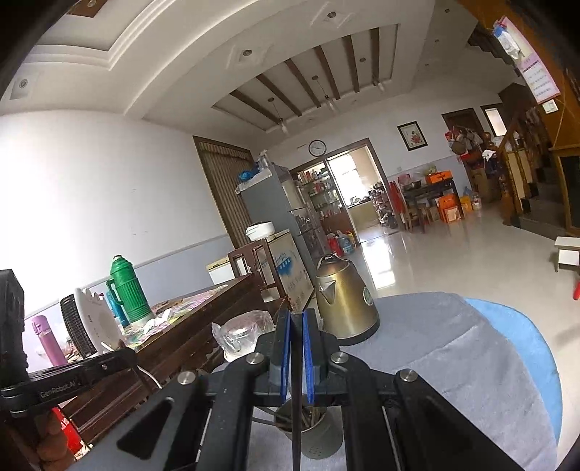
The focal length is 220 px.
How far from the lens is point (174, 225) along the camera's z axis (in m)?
1.981

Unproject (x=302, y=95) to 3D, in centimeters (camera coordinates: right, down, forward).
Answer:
(16.2, -260.5, 293.0)

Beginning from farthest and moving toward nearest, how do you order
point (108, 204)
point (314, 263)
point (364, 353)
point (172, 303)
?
1. point (314, 263)
2. point (108, 204)
3. point (172, 303)
4. point (364, 353)

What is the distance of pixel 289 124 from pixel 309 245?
2451mm

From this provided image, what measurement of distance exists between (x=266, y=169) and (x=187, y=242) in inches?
61.85

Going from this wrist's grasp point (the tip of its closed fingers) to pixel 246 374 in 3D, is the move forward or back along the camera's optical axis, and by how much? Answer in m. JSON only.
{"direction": "back", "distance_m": 0.061}

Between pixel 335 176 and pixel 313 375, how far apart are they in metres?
4.867

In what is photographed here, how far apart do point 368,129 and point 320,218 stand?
220.4 centimetres

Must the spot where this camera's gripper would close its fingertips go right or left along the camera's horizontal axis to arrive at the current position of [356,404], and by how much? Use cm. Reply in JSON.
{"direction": "right", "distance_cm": 1.8}

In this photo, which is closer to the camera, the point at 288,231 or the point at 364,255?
the point at 288,231

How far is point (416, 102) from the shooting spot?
3.266m

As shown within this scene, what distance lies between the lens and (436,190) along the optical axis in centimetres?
326.7

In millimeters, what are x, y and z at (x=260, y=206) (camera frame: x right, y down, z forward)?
(-449, -725, 3136)

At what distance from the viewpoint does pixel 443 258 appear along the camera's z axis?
2088 millimetres

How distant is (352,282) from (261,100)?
3274mm

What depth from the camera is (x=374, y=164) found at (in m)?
4.185

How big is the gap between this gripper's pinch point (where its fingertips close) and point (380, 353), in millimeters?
435

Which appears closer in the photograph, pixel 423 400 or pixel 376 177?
pixel 423 400

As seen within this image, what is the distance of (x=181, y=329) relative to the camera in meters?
0.631

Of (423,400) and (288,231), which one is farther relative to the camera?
(288,231)

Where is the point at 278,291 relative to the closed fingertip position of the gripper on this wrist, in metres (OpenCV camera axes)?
(-0.110, 0.239, 1.614)

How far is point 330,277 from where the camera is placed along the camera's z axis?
546 mm

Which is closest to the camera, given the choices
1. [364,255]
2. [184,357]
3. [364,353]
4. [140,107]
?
[364,353]

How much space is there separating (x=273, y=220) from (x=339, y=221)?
1.980m

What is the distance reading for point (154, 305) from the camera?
1522mm

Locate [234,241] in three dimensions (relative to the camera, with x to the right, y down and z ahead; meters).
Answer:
(-0.737, -0.196, 2.791)

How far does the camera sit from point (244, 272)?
1.851 metres
